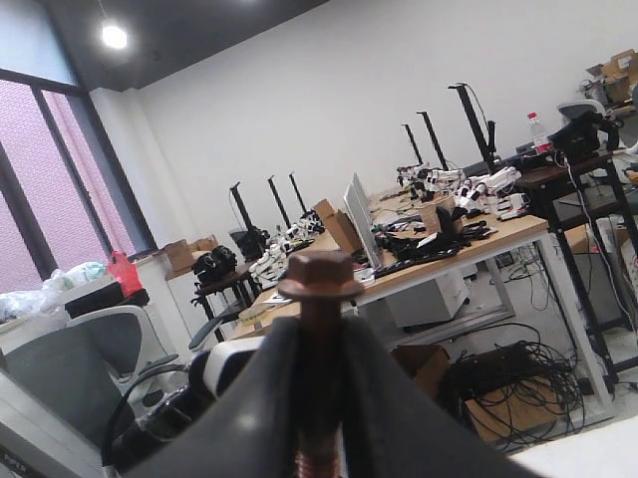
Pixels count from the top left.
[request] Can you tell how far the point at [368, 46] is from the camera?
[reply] about 457.9 centimeters
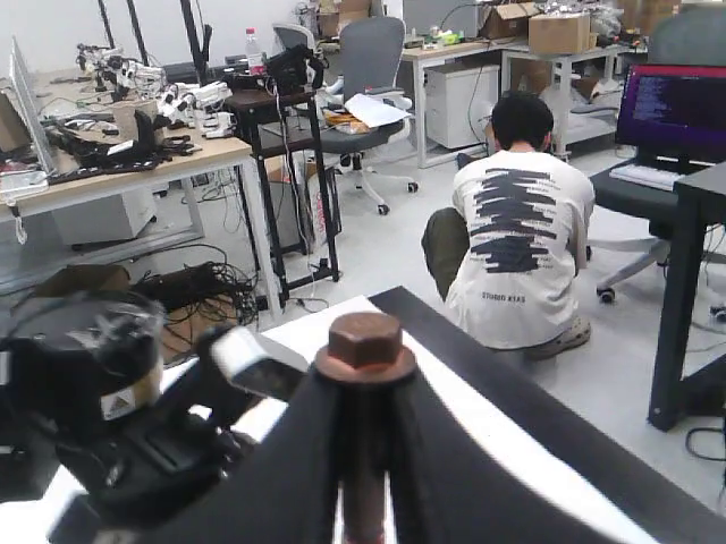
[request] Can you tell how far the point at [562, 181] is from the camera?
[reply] about 151.9 centimeters
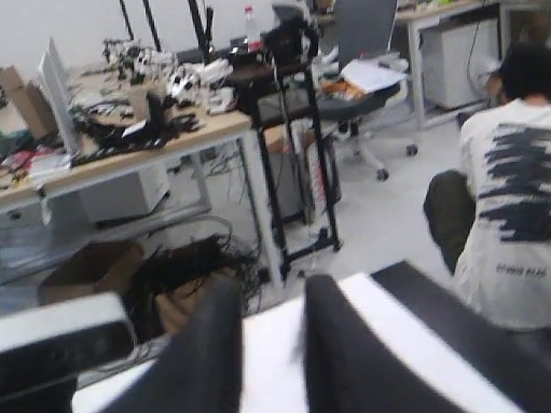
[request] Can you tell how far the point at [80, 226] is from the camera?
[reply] about 321.2 centimeters
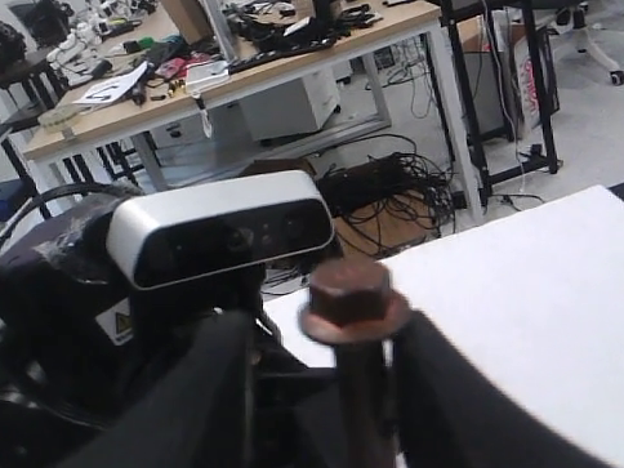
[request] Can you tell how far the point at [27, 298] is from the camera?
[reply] about 26.0 centimeters
